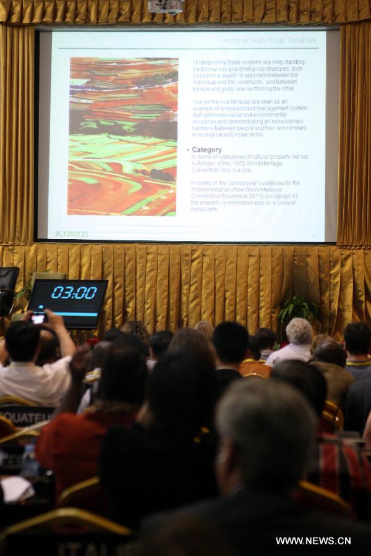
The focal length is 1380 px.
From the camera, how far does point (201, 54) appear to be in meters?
17.0

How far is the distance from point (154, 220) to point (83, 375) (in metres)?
12.9

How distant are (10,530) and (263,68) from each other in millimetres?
14669

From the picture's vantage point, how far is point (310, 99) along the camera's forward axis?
16844 millimetres

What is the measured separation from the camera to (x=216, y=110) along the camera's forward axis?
16.9 meters

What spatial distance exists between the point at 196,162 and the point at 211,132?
0.41 metres

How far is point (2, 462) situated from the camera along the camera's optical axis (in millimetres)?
4113

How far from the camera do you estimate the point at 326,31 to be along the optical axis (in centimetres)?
1692

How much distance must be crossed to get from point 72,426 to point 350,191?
44.8 feet

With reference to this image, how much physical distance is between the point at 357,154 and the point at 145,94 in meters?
2.75

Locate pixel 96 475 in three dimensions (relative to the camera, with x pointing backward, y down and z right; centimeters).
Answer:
(-355, 51, -23)

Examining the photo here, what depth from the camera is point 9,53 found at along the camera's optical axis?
1722 cm

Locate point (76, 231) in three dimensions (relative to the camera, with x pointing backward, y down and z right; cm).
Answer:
(-1731, -58, -137)

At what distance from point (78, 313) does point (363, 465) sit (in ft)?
33.4

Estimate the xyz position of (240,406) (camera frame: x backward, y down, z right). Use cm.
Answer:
(-209, 20, 8)

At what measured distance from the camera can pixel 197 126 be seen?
17047mm

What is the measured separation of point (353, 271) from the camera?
16984 mm

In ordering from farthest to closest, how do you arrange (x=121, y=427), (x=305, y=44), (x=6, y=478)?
(x=305, y=44) > (x=6, y=478) > (x=121, y=427)

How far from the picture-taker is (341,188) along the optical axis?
1687cm

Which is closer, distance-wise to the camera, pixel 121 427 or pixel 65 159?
pixel 121 427

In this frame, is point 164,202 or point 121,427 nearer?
point 121,427

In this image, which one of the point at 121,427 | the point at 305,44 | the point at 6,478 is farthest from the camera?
the point at 305,44

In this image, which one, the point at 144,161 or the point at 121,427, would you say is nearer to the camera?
the point at 121,427
